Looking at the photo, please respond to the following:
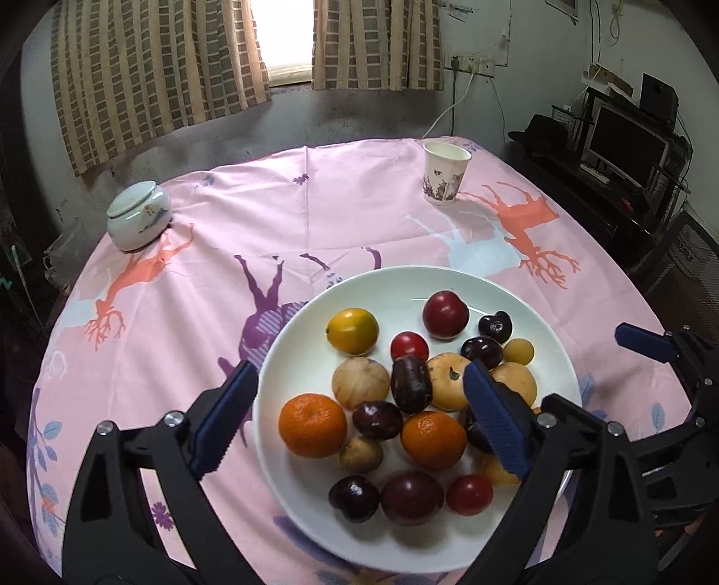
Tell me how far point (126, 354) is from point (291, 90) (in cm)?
96.8

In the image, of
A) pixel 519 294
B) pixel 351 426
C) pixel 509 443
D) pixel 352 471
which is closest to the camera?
pixel 509 443

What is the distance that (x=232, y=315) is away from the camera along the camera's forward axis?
10.55 inches

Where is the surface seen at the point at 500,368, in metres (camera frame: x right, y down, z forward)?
(0.108, 0.063, 0.186)

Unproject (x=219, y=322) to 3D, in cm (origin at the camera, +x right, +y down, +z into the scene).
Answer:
(-14.6, 3.8, 26.2)

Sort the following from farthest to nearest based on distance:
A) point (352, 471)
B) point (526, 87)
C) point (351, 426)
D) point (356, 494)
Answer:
1. point (526, 87)
2. point (351, 426)
3. point (352, 471)
4. point (356, 494)

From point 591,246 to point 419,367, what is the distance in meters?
0.374

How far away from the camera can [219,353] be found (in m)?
0.229

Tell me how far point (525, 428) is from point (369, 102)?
1.105m

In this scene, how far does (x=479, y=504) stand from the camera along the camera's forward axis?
0.393 feet

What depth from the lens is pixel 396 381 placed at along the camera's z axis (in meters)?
0.172

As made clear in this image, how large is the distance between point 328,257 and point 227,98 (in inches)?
30.91

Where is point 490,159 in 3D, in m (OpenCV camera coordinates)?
(0.283, -0.271, 0.502)

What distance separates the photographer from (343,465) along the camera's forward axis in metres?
0.154

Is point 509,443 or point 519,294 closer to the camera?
point 509,443

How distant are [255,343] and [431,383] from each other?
163 mm

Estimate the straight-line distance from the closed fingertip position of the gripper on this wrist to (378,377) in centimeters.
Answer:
6.3

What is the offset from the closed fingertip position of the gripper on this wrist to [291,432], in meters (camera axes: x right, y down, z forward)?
(-0.043, 0.058, 0.022)

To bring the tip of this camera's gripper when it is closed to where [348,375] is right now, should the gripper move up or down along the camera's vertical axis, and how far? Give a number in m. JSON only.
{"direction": "down", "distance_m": 0.027}

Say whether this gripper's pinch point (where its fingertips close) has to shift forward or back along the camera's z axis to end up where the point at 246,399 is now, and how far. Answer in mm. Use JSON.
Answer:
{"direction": "back", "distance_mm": 34}

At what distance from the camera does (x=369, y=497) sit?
13.1 centimetres

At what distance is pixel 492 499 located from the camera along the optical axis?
137mm

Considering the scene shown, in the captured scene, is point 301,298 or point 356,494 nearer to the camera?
point 356,494

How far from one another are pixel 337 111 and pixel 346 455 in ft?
3.501

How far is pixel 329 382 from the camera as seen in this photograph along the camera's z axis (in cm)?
21.1

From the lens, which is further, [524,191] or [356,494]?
[524,191]

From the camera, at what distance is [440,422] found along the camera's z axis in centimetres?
15.0
